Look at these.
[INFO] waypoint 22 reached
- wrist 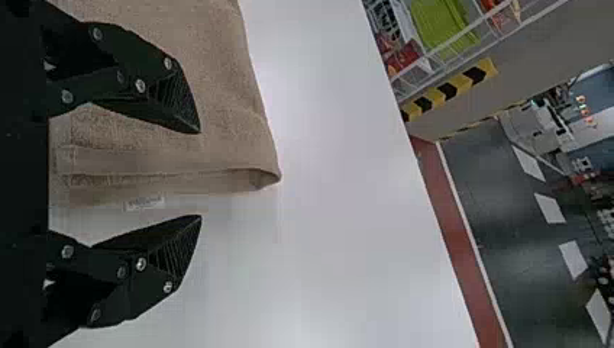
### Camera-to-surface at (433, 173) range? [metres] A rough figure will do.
It's 2.9 meters away.

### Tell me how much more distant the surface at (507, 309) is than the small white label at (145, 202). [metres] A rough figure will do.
Approximately 2.6 meters.

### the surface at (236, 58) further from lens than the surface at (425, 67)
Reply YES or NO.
NO

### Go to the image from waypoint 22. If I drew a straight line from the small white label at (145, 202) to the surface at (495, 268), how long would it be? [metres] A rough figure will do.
Best guess: 3.5 meters.

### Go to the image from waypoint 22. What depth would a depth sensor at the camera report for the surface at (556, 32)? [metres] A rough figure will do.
Close to 1.8 meters.

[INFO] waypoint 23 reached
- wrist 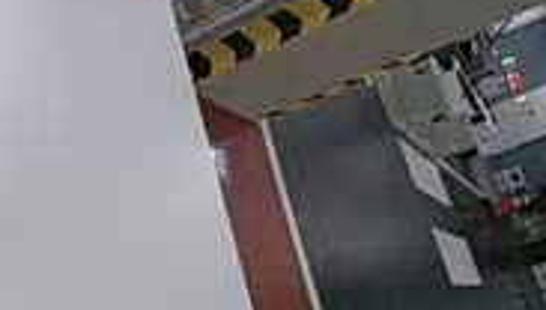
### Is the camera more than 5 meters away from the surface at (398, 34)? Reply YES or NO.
NO

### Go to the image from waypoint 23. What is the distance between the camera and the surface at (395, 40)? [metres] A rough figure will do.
The depth is 2.8 meters.

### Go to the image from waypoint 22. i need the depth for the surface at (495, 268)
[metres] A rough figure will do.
3.0 meters from the camera.

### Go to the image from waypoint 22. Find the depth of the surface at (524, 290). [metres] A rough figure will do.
Looks like 3.3 meters.

